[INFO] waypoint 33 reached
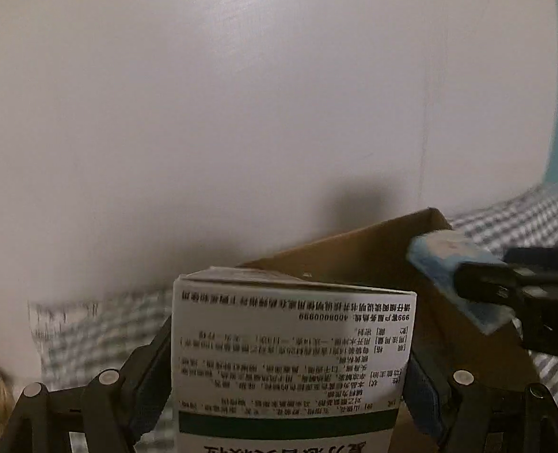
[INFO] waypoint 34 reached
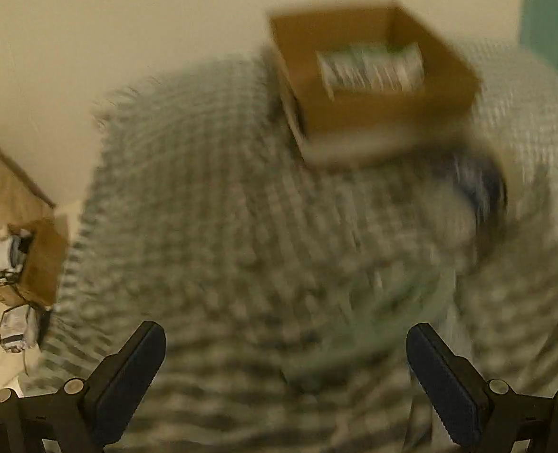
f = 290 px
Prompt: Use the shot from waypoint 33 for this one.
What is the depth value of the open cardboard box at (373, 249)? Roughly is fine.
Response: 24 cm.

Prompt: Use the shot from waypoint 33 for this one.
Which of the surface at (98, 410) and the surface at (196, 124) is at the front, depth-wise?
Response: Closer: the surface at (98, 410)

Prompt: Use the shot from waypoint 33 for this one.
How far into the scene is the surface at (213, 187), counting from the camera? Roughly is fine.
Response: Its depth is about 28 cm.

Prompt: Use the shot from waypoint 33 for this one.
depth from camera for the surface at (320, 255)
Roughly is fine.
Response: About 23 cm.

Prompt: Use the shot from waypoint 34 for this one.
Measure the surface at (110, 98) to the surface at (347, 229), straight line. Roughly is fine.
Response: Close to 47 cm.

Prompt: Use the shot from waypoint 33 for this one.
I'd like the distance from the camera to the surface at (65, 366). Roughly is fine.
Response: Depth: 22 cm.

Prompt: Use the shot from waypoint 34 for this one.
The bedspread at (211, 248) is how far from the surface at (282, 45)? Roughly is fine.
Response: That's roughly 29 cm.

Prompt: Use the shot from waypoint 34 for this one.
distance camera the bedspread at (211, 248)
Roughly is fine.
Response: It's roughly 25 cm from the lens.

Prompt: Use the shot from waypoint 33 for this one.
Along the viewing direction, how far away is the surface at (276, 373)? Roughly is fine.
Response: I'd estimate 7 cm.

